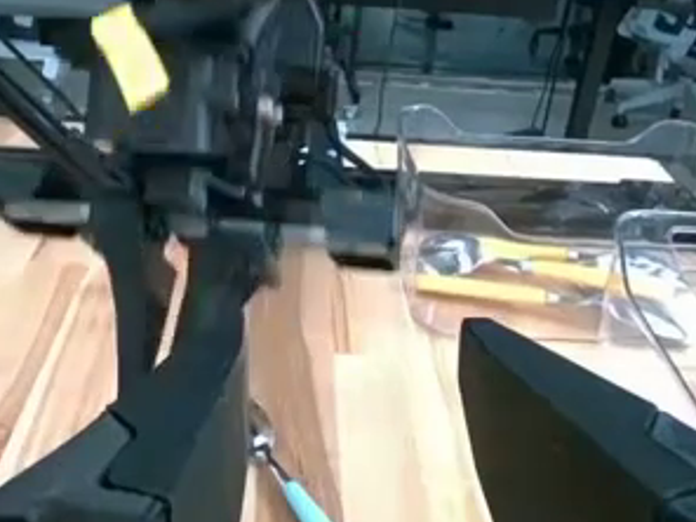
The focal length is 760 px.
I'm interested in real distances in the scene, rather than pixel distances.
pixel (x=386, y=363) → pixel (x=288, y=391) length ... 2.7 inches
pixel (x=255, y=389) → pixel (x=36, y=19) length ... 27.8 inches
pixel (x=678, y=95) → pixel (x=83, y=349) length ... 134.4 inches
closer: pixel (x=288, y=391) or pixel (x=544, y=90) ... Pixel (x=288, y=391)
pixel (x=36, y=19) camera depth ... 36.8 inches
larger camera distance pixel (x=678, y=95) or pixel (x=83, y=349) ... Pixel (x=678, y=95)
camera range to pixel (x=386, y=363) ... 19.2 inches
